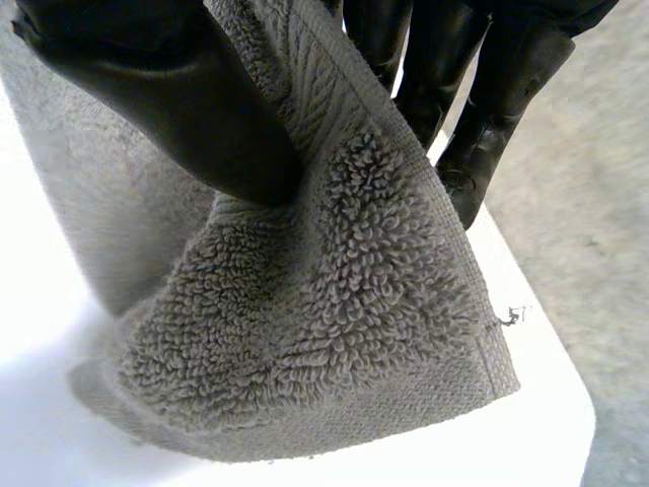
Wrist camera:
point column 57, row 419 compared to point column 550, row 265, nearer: point column 57, row 419
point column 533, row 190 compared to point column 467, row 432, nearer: point column 467, row 432
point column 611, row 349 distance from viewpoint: 0.577m
